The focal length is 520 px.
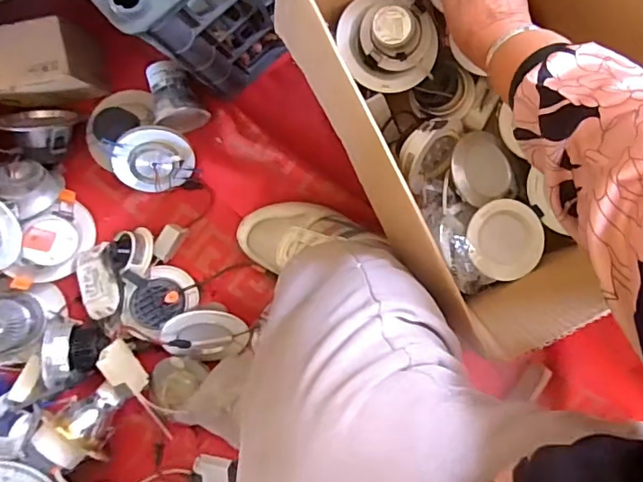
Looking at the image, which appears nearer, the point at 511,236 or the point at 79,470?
the point at 511,236

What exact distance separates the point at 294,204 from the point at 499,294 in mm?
271

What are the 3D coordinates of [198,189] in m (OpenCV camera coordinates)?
(-0.154, -0.070, 0.700)

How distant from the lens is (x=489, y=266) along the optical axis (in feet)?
1.894

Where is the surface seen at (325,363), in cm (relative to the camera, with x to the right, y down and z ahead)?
(0.4, 5.9, 27.2)

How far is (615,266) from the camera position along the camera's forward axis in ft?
0.845

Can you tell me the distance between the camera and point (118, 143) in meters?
0.636

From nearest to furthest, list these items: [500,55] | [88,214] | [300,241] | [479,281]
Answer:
[500,55] < [479,281] < [300,241] < [88,214]

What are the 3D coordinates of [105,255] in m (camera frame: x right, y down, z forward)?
(-0.248, 0.011, 0.671)

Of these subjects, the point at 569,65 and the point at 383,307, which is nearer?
the point at 383,307

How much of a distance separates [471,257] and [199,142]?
0.377 m

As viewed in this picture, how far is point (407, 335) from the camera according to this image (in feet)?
0.979

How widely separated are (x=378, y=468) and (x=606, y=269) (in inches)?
5.98

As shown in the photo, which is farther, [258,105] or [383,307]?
[258,105]

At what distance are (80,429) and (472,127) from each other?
583mm

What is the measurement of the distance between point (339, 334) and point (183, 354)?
1.394ft

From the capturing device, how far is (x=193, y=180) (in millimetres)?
695

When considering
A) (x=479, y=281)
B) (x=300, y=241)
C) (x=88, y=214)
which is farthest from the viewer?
(x=88, y=214)

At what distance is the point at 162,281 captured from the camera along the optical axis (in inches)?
27.23

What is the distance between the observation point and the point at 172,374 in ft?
2.239

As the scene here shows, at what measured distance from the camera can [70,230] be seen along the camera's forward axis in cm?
65.6

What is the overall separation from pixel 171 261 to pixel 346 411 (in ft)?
1.652

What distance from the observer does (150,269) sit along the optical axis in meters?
0.675
